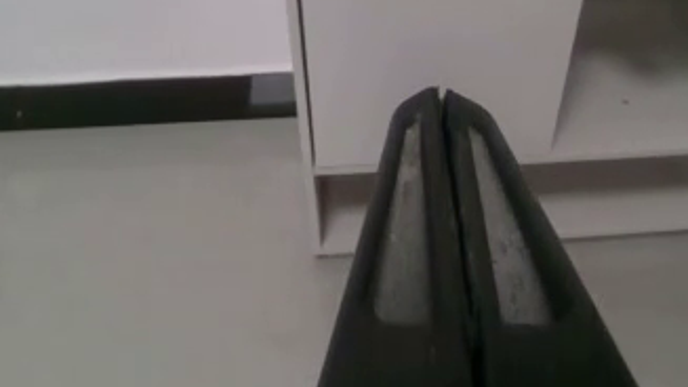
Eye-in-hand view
Need the camera-distance difference: the point at (278, 179) minus the point at (243, 383).
roughly 0.176 metres
What is the true 3D distance from the point at (175, 30) to the point at (243, 383)?
roughly 0.427 metres
What's the distance to the point at (22, 289) from the camera position?
roughly 0.763 metres
Estimate the camera's range to the point at (512, 45).
roughly 0.566 metres
I want the one farther from the camera, the point at (175, 30) or the point at (611, 139).
the point at (175, 30)
How far away from the viewer does the point at (609, 251) sit?
roughly 0.764 metres
Tell me the distance between the point at (609, 251) and the point at (611, 139).
roughly 0.143 metres
